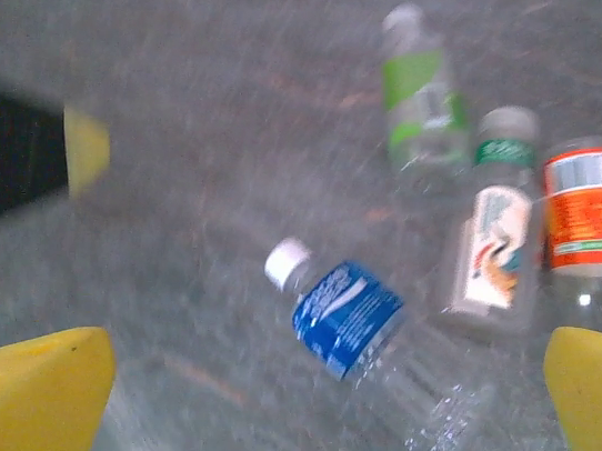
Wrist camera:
1. Counting sideways only, which of the white cap seen at column 290, row 252 or the blue-labelled bottle seen at column 413, row 377 sits farther from the left side of the frame?
A: the white cap
B: the blue-labelled bottle
B
2. Is the statement 'the blue-labelled bottle seen at column 413, row 377 is to the left of the gripper, as the camera sees it' false or true?
A: true
B: false
B
